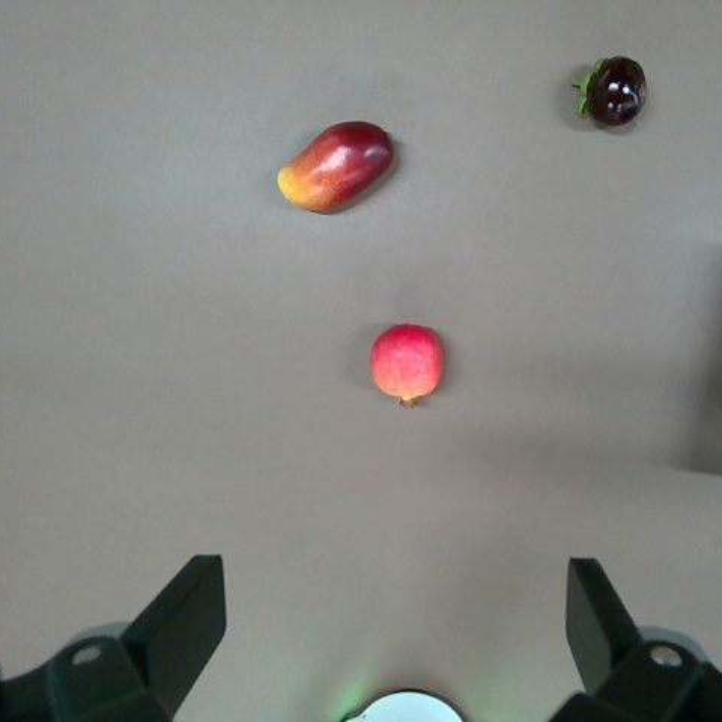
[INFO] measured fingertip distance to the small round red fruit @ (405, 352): 43.0 centimeters
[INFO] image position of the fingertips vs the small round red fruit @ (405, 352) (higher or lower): lower
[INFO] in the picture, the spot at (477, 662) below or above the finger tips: below
